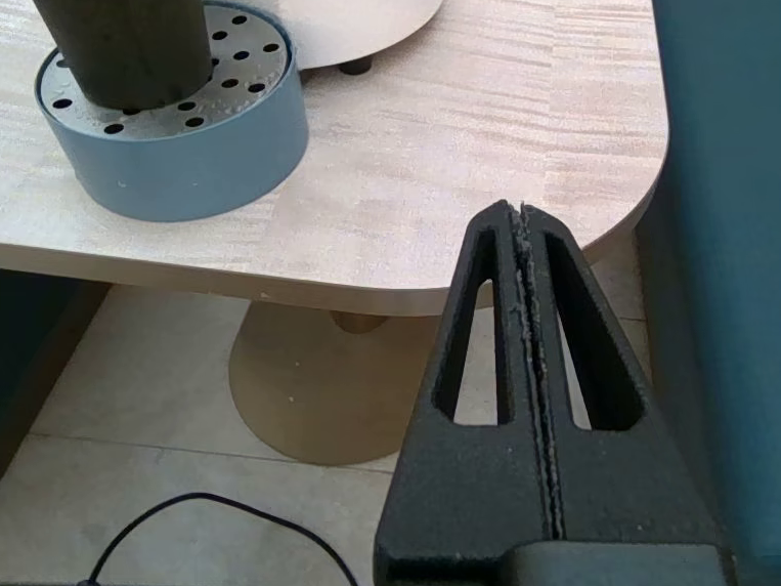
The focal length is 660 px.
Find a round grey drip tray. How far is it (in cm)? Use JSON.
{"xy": [176, 162], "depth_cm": 29.4}
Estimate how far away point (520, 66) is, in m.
0.418
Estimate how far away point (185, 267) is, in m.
0.303
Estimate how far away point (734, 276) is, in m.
0.711
